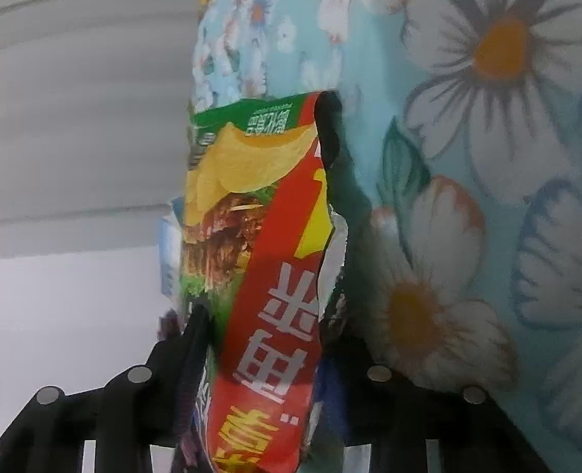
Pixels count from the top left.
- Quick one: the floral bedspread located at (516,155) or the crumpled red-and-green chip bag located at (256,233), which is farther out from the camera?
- The crumpled red-and-green chip bag is deeper.
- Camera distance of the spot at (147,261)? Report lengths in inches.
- Roughly 46.2 inches from the viewpoint.
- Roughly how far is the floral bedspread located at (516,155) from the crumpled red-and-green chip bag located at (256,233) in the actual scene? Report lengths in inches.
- Approximately 3.2 inches.
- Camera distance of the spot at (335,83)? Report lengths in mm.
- I'd estimate 94 millimeters.
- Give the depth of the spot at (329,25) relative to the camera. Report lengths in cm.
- The depth is 8.8 centimeters.
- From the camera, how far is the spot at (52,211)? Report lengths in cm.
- 108.5 centimeters.
